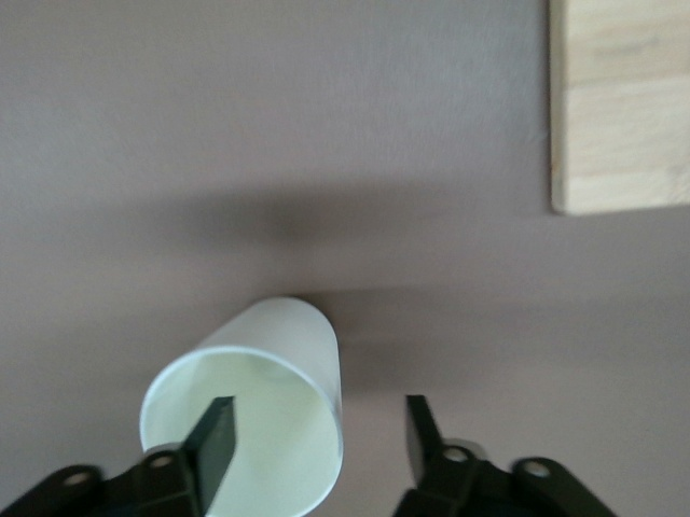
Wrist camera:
End effector frame, image vertical: up or down toward the wooden cutting board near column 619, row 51?

Up

How far should I advance the hand so its fingertips are level with the cup?

51 mm

State the lateral offset of the cup with respect to the gripper tips.

Left by 24 mm

By how much should the gripper move forward to bring its tips level with the wooden cutting board?

22 mm

